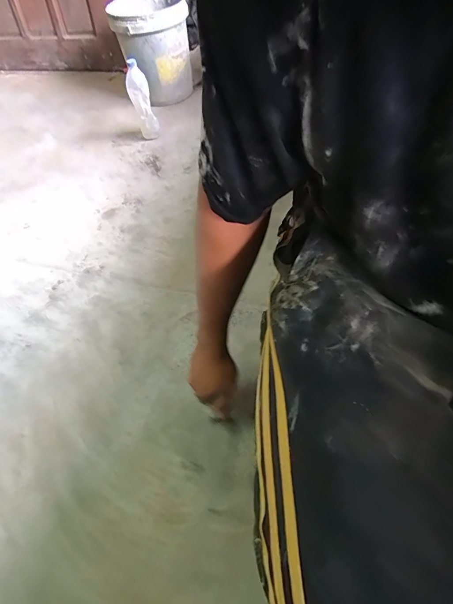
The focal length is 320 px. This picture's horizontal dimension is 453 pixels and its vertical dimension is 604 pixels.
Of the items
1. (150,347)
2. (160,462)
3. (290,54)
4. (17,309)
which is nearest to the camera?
(290,54)

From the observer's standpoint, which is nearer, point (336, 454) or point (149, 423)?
point (336, 454)

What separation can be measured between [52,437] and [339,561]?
64.7cm

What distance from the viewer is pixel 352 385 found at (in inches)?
8.44

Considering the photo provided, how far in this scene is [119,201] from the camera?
3.455ft

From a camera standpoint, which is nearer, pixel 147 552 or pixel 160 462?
pixel 147 552

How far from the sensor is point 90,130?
4.312 ft

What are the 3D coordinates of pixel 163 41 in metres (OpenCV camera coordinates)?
(-0.230, -0.946, 1.179)

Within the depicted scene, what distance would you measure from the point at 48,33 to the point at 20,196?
0.99m

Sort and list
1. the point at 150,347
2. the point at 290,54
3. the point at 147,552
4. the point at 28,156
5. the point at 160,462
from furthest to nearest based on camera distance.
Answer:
the point at 28,156 > the point at 150,347 > the point at 160,462 > the point at 147,552 > the point at 290,54

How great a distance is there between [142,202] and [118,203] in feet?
0.25

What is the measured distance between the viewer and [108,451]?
62.6 cm

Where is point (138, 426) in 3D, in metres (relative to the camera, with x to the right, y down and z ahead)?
(-0.177, 0.250, 0.654)

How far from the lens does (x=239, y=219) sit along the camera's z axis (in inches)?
13.67

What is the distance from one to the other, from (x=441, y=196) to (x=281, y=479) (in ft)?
0.66

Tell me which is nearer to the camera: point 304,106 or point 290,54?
point 290,54

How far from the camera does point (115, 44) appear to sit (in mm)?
1488

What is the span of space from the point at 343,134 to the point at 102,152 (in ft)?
4.04

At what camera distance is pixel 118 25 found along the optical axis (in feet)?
3.68

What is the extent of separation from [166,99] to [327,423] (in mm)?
1460

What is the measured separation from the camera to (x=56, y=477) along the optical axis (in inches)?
23.72

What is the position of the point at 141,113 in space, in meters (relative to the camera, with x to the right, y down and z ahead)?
(-0.302, -0.669, 1.153)

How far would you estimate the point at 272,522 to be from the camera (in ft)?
0.70
